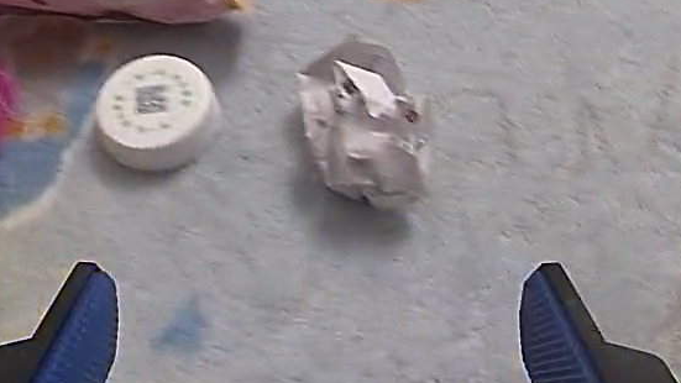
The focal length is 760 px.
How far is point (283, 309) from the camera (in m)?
0.21
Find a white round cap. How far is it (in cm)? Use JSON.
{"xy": [156, 110], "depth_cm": 23.9}
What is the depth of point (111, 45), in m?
0.27
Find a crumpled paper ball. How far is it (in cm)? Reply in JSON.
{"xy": [363, 120], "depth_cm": 21.6}
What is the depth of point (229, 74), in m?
0.26
